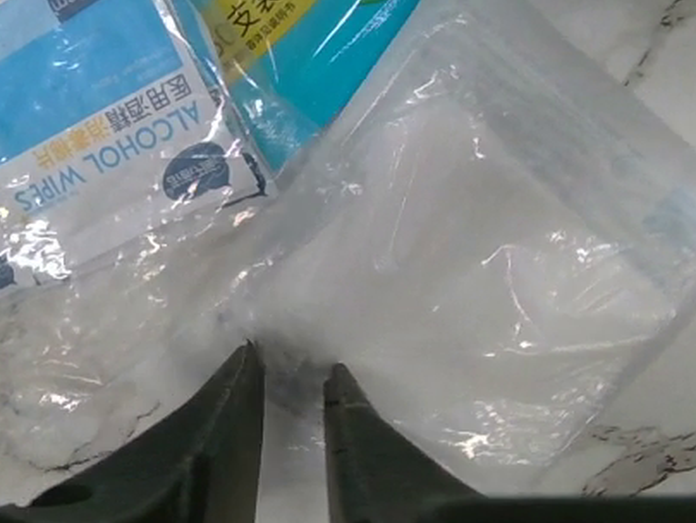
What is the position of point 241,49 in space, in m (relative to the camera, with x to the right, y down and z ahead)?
(-0.020, -0.040, 0.129)

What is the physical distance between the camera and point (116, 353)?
14.7cm

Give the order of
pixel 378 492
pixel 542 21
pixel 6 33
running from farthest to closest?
pixel 542 21
pixel 6 33
pixel 378 492

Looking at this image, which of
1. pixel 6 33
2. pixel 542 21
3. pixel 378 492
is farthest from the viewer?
pixel 542 21

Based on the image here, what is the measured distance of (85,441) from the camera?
0.499ft

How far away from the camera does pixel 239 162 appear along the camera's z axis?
0.392 ft

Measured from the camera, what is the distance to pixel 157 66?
0.374 ft

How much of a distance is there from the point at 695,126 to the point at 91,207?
0.429 feet

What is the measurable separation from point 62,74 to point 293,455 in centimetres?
9.8

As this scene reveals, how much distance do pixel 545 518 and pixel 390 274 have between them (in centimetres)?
12.0

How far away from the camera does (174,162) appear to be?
120mm

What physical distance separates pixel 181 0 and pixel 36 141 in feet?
0.118

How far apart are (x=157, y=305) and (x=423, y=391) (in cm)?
6.6

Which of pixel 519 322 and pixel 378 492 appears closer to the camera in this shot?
pixel 378 492

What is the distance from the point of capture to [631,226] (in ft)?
0.521

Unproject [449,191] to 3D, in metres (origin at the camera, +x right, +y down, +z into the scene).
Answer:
(0.022, -0.015, 0.150)

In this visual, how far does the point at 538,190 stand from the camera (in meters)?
0.153

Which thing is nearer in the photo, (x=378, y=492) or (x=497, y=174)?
(x=378, y=492)

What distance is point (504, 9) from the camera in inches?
5.58

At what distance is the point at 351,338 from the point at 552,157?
0.197 ft

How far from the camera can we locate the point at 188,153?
0.120m

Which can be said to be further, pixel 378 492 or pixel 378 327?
pixel 378 327

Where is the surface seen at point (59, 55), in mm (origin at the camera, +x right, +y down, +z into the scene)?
(-50, -35, 114)
